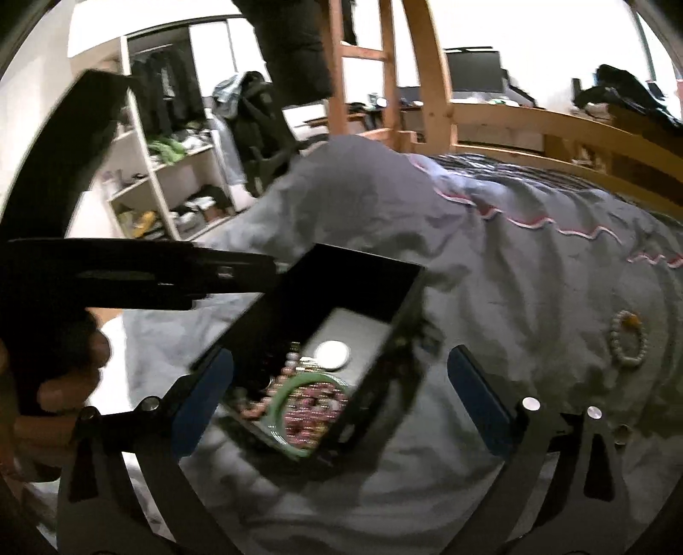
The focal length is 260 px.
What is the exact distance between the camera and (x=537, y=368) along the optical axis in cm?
15.3

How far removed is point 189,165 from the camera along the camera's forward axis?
6.343ft

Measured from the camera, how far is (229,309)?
10.51 inches

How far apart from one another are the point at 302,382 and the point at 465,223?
0.29 metres

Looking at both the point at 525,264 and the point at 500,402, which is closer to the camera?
the point at 500,402

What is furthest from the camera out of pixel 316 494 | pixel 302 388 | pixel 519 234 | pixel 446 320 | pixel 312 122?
pixel 312 122

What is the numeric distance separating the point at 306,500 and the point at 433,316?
19.3 cm

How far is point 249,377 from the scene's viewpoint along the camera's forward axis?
8.39 inches

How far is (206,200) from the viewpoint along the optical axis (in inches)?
77.16

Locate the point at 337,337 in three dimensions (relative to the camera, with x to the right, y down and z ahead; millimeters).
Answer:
(-4, 59, 249)

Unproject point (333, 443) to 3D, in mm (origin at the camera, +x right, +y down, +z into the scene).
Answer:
(-5, 100, 134)

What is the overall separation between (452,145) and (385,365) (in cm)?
77.7

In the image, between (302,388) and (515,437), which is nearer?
(515,437)

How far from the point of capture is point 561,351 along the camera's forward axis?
14.9cm

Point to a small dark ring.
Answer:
[621,433]

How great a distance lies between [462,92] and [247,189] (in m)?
1.57

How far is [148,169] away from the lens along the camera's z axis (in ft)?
4.58

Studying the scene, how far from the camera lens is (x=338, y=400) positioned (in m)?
0.19
